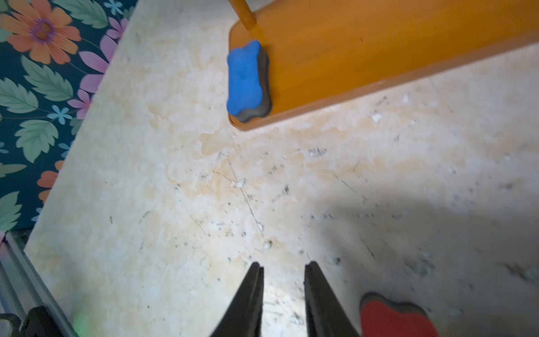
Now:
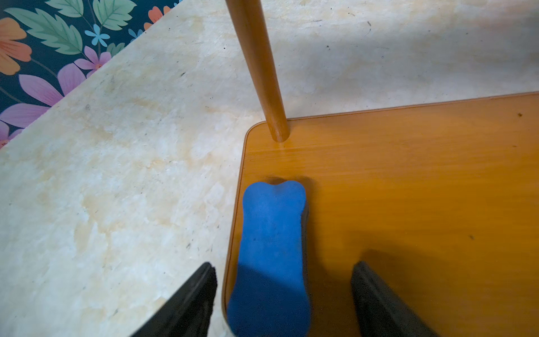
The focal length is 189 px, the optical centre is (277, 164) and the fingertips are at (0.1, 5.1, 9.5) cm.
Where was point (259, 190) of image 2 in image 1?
[235, 52]
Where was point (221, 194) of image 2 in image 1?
[221, 76]
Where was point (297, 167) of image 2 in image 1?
[262, 40]
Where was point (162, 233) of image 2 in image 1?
[194, 108]
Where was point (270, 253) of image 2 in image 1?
[243, 77]
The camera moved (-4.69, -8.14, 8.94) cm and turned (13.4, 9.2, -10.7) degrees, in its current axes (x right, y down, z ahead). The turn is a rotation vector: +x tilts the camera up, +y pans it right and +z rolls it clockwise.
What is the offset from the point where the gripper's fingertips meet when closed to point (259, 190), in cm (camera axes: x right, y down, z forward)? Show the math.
Match in image 1: (235, 52)
Lens distortion: small, but non-square pixels can throw off triangulation
Depth ≈ 11.1 cm
Right of the camera = (x - centre x) · depth / focal length = (259 - 277) · 11.1 / 189 = -1.1 cm
Down from the camera = (y - centre y) · depth / focal length = (190 - 164) · 11.1 / 189 = 1.5 cm
From the fingertips = (right, down, depth) - fingertips = (-1.1, 1.5, 11.1) - (0.1, 5.1, 9.5) = (-1.2, -3.6, 1.6) cm
Between the fingers? no
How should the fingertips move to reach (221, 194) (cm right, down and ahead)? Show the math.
Match in image 1: (221, 76)
Lens distortion: small, but non-square pixels can throw off triangulation
Depth ≈ 14.7 cm
Right of the camera = (x - centre x) · depth / focal length = (221 - 277) · 14.7 / 189 = -4.4 cm
Down from the camera = (y - centre y) · depth / focal length = (194 - 164) · 14.7 / 189 = 2.3 cm
From the fingertips = (right, down, depth) - fingertips = (-4.4, 2.3, 14.7) - (0.1, 5.1, 9.5) = (-4.5, -2.8, 5.2) cm
Between the fingers? no
